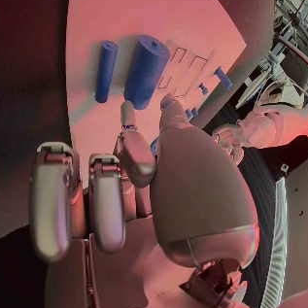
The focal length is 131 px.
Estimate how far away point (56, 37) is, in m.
0.068
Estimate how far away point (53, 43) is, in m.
0.070
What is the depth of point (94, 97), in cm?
13.2
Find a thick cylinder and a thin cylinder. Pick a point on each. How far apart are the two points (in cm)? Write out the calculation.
Thick cylinder: at (146, 69), depth: about 11.0 cm
Thin cylinder: at (105, 69), depth: about 9.9 cm
Gap in the image plane: about 3.4 cm
Depth gap = 11.0 - 9.9 = 1.1 cm
Straight-line distance = sqrt(gap in the image plane^2 + depth gap^2) = sqrt(3.4^2 + 1.1^2) = 3.6 cm
